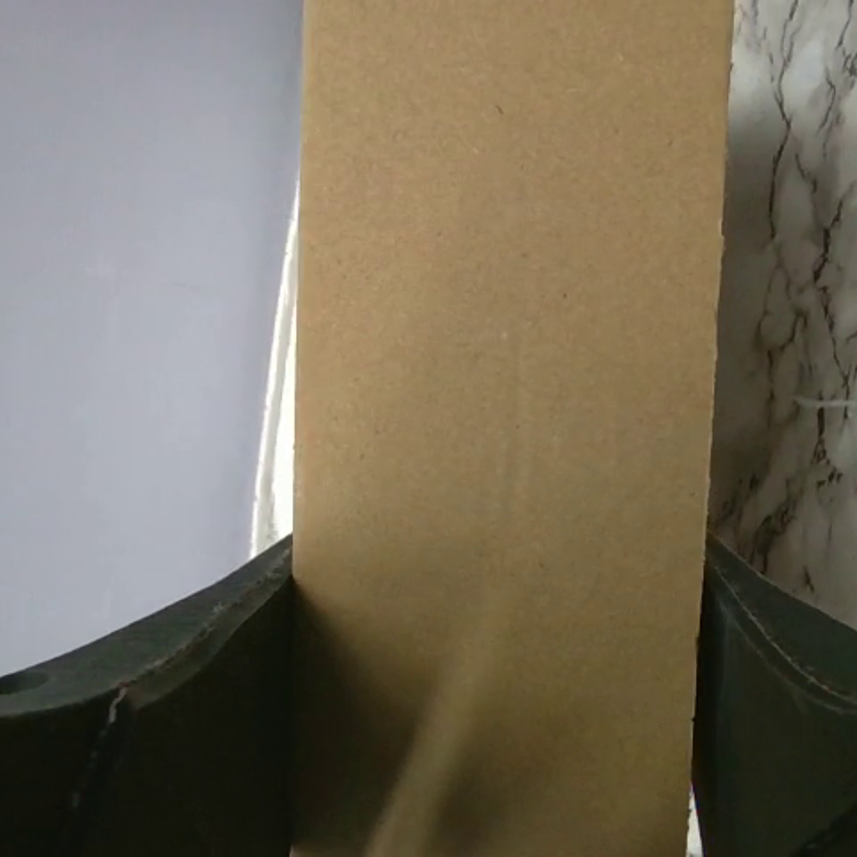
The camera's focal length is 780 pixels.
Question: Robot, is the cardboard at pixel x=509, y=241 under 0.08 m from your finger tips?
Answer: yes

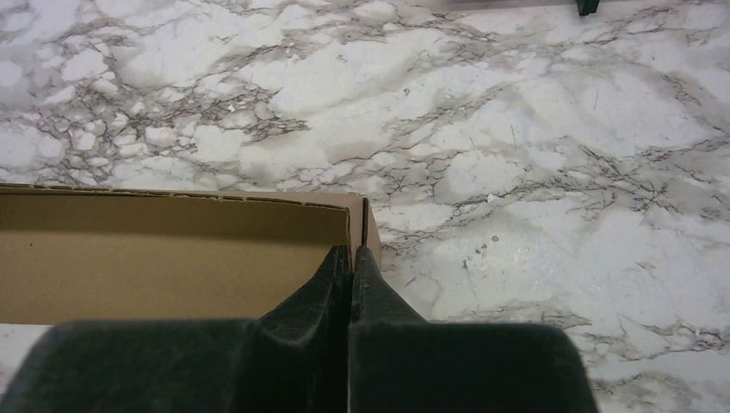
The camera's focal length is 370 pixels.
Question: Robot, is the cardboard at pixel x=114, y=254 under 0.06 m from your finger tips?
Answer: no

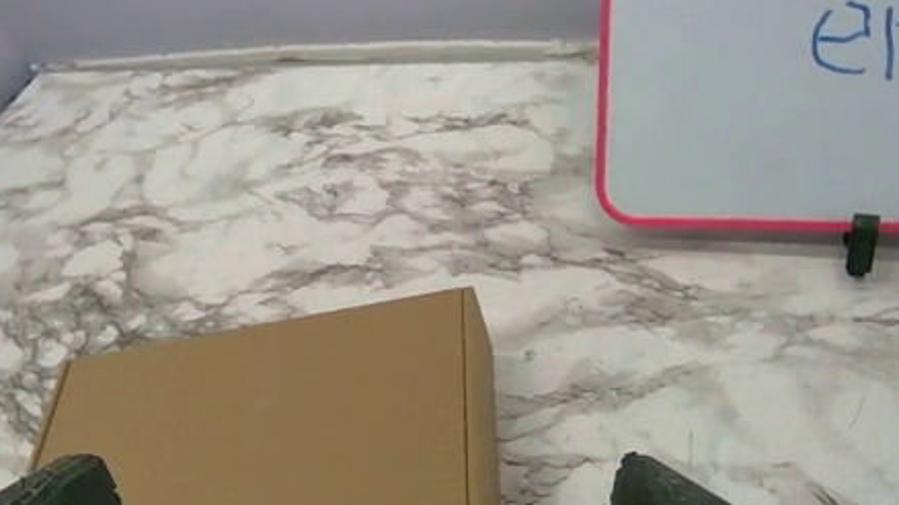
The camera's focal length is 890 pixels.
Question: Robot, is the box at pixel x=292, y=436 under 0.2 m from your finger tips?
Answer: no

